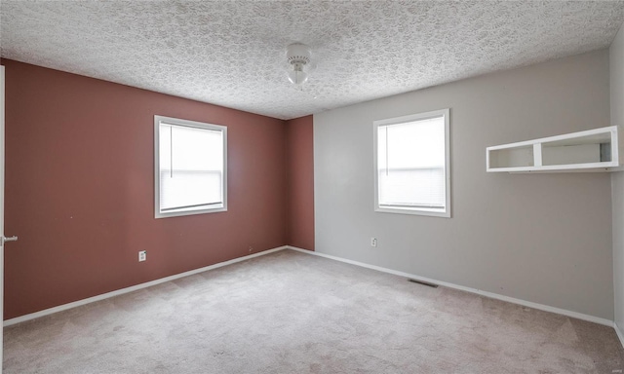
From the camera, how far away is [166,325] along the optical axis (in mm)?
2535

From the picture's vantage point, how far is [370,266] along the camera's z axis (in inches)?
163

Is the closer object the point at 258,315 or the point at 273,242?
the point at 258,315

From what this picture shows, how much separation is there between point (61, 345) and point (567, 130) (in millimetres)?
4859

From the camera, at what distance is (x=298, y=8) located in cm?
188

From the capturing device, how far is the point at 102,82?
315 cm

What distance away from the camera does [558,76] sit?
268 centimetres

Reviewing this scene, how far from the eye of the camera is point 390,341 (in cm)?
227

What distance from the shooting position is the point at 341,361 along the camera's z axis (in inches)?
79.6

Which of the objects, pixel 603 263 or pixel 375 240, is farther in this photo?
pixel 375 240

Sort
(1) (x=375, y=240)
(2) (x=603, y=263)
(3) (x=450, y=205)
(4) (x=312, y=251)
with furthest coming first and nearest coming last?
(4) (x=312, y=251) → (1) (x=375, y=240) → (3) (x=450, y=205) → (2) (x=603, y=263)

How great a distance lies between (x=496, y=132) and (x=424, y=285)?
1963 millimetres

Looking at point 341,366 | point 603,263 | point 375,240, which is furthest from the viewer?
point 375,240

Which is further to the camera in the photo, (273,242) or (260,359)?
(273,242)

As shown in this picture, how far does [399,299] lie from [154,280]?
3035mm

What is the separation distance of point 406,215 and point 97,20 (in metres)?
3.71

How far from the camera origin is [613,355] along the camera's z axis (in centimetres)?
204

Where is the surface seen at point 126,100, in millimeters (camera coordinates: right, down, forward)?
(-2238, -1040, 3330)

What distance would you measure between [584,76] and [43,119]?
5.22 metres

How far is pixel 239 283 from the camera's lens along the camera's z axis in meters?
3.54

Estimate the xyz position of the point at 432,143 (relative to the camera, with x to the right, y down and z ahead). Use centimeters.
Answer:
(155, -56, 356)

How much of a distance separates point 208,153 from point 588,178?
4452 millimetres

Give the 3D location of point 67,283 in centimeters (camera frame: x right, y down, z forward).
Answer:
(-257, 102, 291)
